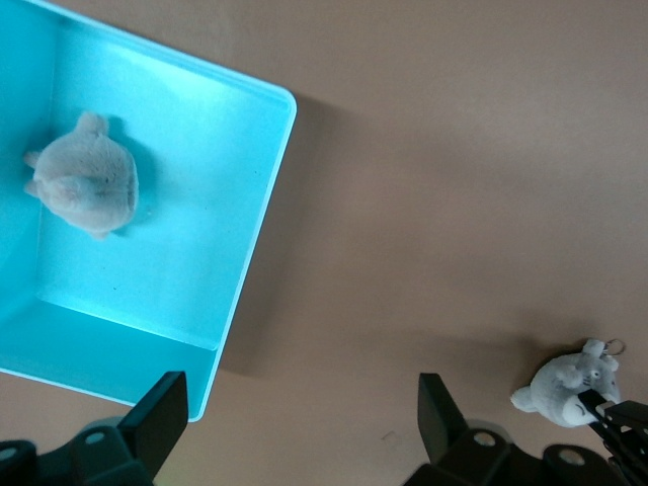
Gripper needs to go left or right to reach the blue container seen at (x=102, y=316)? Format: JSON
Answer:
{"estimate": "left"}
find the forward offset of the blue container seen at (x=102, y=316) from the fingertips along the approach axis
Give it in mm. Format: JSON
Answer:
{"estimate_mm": 288}
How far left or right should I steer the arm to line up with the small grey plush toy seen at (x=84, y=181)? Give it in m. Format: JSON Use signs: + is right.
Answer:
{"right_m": -0.186}
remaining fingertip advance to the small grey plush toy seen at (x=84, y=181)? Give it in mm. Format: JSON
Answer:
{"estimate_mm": 159}
